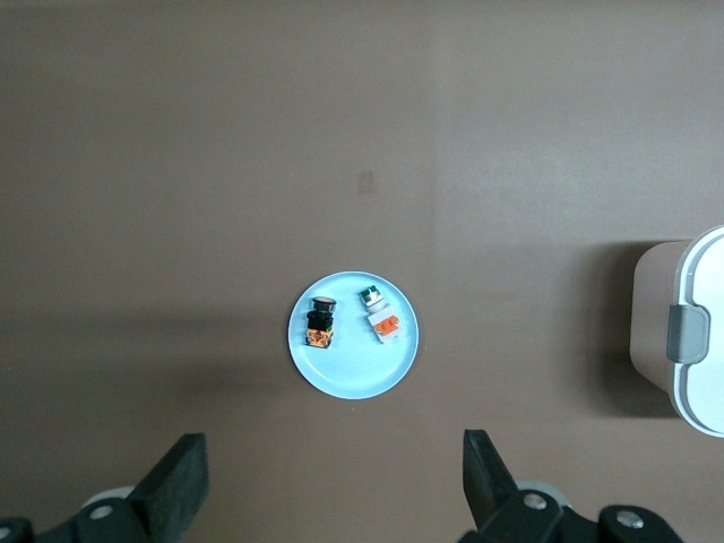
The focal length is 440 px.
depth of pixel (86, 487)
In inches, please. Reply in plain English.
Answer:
Relative to the camera, pixel (86, 487) sits at a depth of 26.3 in.
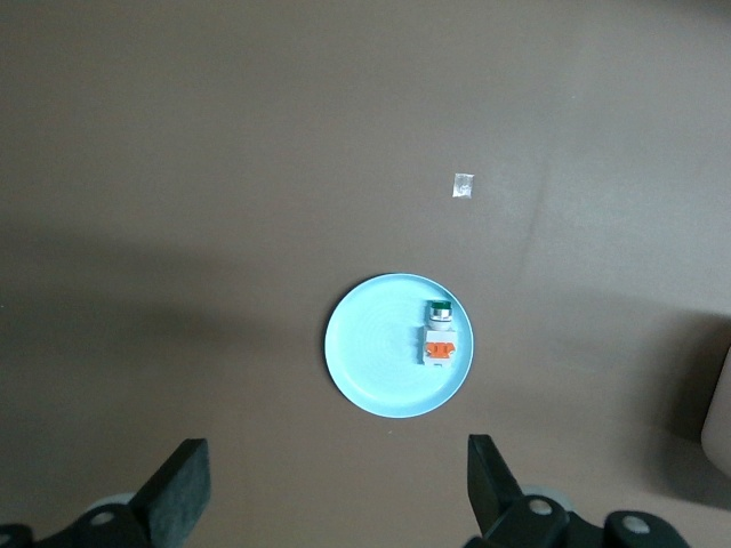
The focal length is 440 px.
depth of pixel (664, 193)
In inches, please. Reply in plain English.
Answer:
Relative to the camera, pixel (664, 193) sits at a depth of 21.4 in.
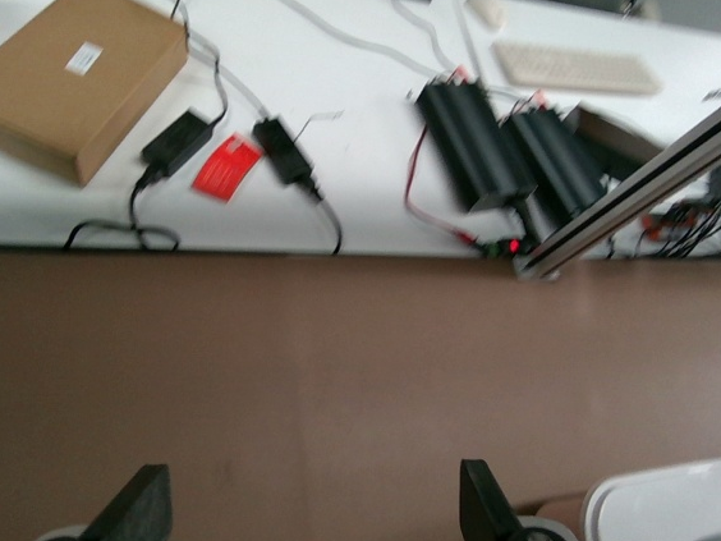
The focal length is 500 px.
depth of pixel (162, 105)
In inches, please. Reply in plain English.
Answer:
Relative to the camera, pixel (162, 105) sits at a depth of 28.7 in.
